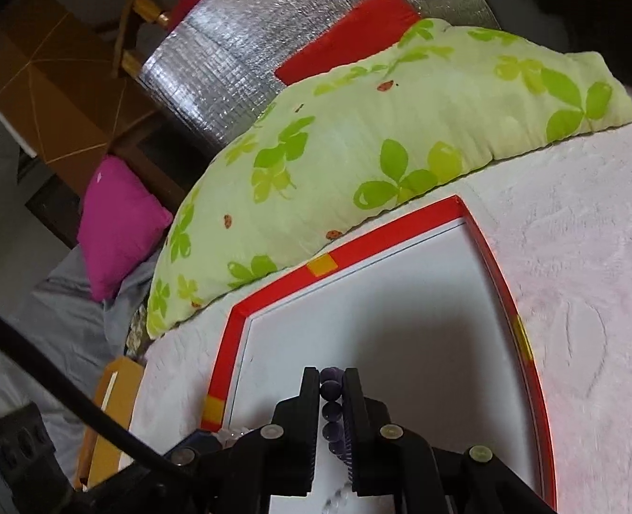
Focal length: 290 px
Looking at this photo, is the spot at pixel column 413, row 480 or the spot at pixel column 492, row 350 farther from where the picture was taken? the spot at pixel column 492, row 350
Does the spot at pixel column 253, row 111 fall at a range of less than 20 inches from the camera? nope
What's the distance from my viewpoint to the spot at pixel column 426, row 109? 9.3 inches
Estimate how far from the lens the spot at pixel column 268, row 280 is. 15.2 inches
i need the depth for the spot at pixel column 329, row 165 11.6 inches
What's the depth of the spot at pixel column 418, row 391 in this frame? 6.1 inches
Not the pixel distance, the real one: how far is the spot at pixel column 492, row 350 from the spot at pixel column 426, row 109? 8.6 inches
